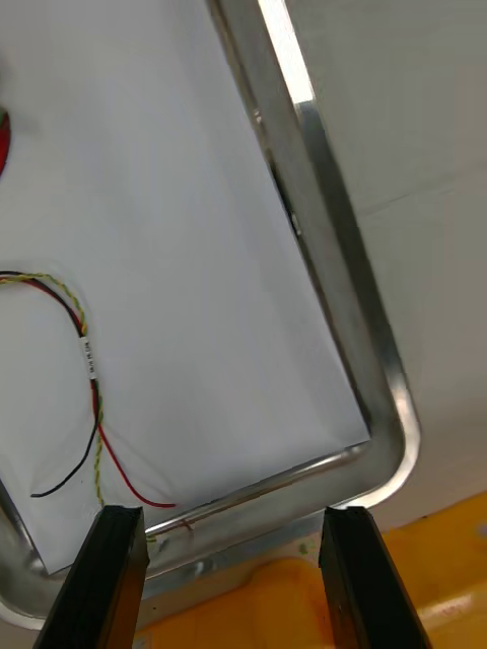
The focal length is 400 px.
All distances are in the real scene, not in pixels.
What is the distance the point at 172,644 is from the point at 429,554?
6.59 inches

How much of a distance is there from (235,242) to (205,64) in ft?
0.292

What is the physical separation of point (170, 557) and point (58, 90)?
0.256m

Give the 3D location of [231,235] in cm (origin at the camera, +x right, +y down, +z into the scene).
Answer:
(-0.2, -4.8, 21.6)

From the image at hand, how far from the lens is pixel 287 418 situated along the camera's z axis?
0.785ft

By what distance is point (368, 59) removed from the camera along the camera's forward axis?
0.675ft

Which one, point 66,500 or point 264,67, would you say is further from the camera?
point 66,500

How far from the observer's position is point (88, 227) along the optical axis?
208 mm

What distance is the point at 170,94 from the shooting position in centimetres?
19.9

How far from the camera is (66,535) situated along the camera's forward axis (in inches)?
9.50

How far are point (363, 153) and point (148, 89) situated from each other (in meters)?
0.117

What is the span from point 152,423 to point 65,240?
0.112 metres

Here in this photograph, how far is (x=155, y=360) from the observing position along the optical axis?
0.739ft

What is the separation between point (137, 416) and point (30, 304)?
0.085 m

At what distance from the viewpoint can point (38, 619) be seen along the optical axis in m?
0.220

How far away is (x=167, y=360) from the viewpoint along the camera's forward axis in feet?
0.741

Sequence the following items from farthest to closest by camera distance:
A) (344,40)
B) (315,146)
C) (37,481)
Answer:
(37,481) > (344,40) > (315,146)

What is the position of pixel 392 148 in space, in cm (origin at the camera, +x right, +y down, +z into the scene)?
(8.5, -9.6, 21.6)

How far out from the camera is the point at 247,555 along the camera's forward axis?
221 millimetres

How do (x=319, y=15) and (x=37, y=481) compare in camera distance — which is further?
(x=37, y=481)

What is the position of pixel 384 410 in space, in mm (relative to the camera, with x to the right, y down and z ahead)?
(84, 49, 226)

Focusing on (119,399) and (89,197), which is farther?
(119,399)

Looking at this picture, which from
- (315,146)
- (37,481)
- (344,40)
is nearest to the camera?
(315,146)
